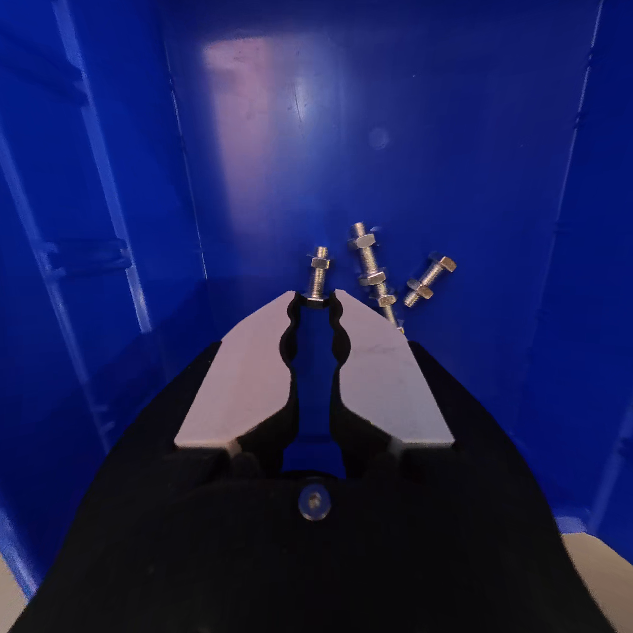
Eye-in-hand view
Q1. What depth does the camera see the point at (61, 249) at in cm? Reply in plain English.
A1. 7.0 cm from the camera.

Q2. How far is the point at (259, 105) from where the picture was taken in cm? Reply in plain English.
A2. Around 12.0 cm.

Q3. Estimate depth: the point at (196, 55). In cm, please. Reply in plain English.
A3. The point at (196, 55) sits about 11.5 cm away.

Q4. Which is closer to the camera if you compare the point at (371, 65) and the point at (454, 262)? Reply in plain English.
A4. I'd say the point at (371, 65).

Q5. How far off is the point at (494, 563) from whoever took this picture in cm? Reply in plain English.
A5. The camera is 4.2 cm from the point at (494, 563).

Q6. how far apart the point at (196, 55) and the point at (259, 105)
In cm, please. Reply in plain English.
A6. Roughly 3.2 cm.

